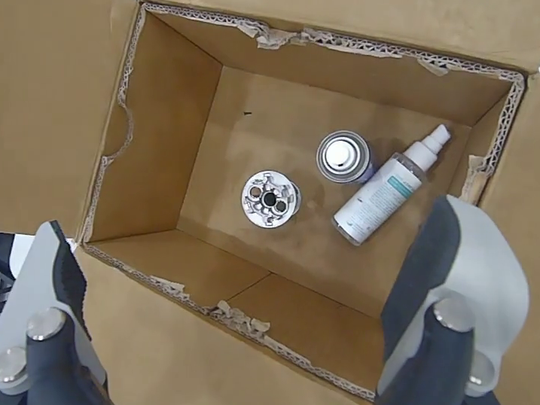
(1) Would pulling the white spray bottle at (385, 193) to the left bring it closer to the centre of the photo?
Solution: yes
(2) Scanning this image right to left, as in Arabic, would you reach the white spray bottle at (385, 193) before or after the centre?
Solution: before
